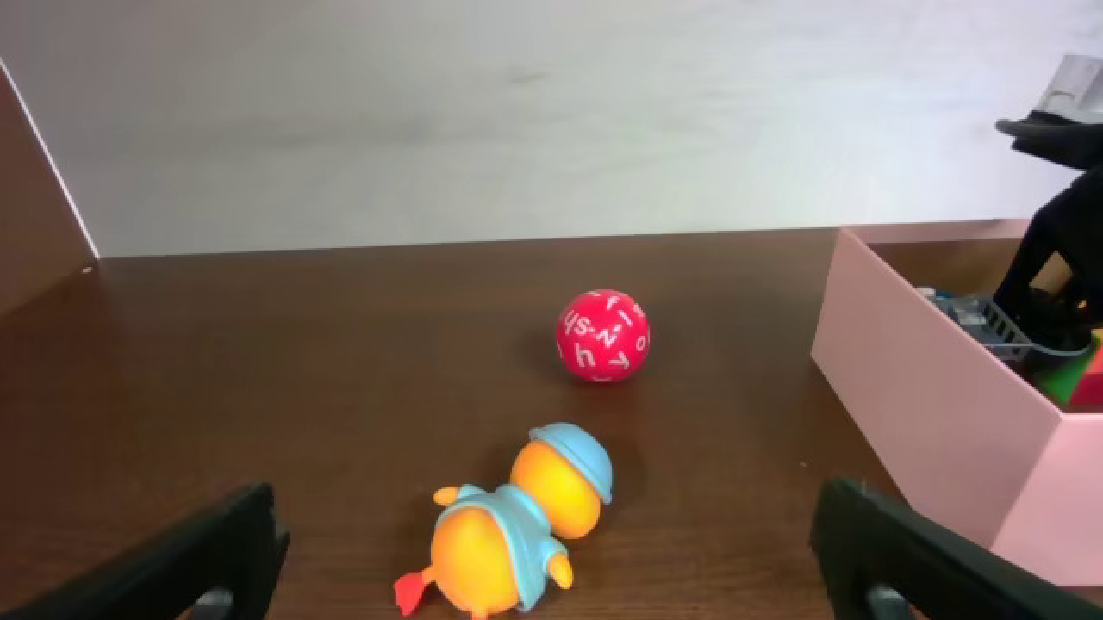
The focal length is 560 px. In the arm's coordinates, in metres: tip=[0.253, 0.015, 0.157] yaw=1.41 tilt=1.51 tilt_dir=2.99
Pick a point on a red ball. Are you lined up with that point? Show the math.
Red ball: at (604, 329)
Spot straight below the gripper: below the picture
Offset right in the picture ~ 0.028 m
Offset up in the picture ~ 0.249 m
Picture right, in the arm's axes = (cos(yaw), sin(yaw)) = (cos(1.41), sin(1.41)) = (0.160, 0.987)
Picture up, in the arm's axes = (-sin(yaw), cos(yaw)) = (-0.987, 0.160)
Move = offset right * picture right + offset up * picture up = 0.028 * (0.160, 0.987) + 0.249 * (-0.987, 0.160) = (-0.241, 0.067) m
Target = tip + move = (0.253, 0.015) + (-0.241, 0.067) = (0.012, 0.082) m
Length of the move = sqrt((-0.241)**2 + 0.067**2) = 0.250 m
Lined up (within 0.02 m)? 0.250 >= 0.02, so no
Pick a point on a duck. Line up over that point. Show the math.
Duck: at (495, 548)
Spot straight below the gripper: below the picture
Offset right in the picture ~ -0.030 m
Offset up in the picture ~ 0.090 m
Picture right, in the arm's axes = (cos(yaw), sin(yaw)) = (cos(1.41), sin(1.41)) = (0.160, 0.987)
Picture up, in the arm's axes = (-sin(yaw), cos(yaw)) = (-0.987, 0.160)
Move = offset right * picture right + offset up * picture up = -0.030 * (0.160, 0.987) + 0.090 * (-0.987, 0.160) = (-0.094, -0.015) m
Target = tip + move = (0.253, 0.015) + (-0.094, -0.015) = (0.159, 0.000) m
Length of the move = sqrt((-0.094)**2 + (-0.015)**2) = 0.095 m
Already lined up (within 0.02 m)? 0.095 >= 0.02, so no
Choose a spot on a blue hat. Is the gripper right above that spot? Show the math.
Blue hat: at (573, 441)
Spot straight below the gripper: below the picture
Offset right in the picture ~ 0.004 m
Offset up in the picture ~ 0.150 m
Picture right, in the arm's axes = (cos(yaw), sin(yaw)) = (cos(1.41), sin(1.41)) = (0.160, 0.987)
Picture up, in the arm's axes = (-sin(yaw), cos(yaw)) = (-0.987, 0.160)
Move = offset right * picture right + offset up * picture up = 0.004 * (0.160, 0.987) + 0.150 * (-0.987, 0.160) = (-0.147, 0.028) m
Target = tip + move = (0.253, 0.015) + (-0.147, 0.028) = (0.106, 0.043) m
Length of the move = sqrt((-0.147)**2 + 0.028**2) = 0.150 m
Lined up (within 0.02 m)? 0.150 >= 0.02, so no
